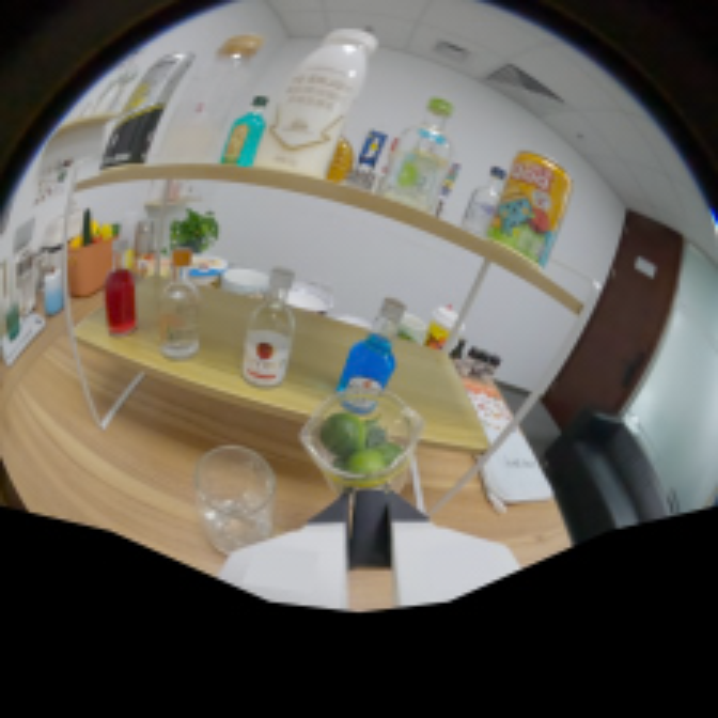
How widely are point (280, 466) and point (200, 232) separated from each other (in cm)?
130.8

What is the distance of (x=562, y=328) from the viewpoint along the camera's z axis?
2.232 meters

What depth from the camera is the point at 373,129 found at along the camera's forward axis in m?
1.380

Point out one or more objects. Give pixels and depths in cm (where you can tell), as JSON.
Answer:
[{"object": "teal bottle", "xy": [245, 133]}, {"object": "wooden table", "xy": [97, 456]}, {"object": "colourful packet", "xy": [530, 206], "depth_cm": 14.9}, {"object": "large white bottle", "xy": [322, 100]}, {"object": "empty clear glass", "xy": [235, 495]}, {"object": "small green plant", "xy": [193, 232], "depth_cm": 111.1}]

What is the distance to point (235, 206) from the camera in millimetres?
1677

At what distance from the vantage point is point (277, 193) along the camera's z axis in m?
1.654

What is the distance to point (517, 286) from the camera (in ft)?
6.667

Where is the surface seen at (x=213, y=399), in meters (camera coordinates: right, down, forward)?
(-0.229, 0.060, 0.396)

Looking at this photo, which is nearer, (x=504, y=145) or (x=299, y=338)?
(x=299, y=338)

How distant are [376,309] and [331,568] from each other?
2.143 metres

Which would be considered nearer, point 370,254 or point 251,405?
point 251,405

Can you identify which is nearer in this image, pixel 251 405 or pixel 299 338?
pixel 251 405

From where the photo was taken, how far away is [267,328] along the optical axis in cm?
20.0

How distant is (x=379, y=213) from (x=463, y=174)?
2029mm

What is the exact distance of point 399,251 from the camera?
190.7 centimetres

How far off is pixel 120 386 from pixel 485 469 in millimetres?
634

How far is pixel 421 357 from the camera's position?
1.249ft

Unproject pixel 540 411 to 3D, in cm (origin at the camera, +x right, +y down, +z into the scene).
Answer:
(189.3, 53.4, 245.9)
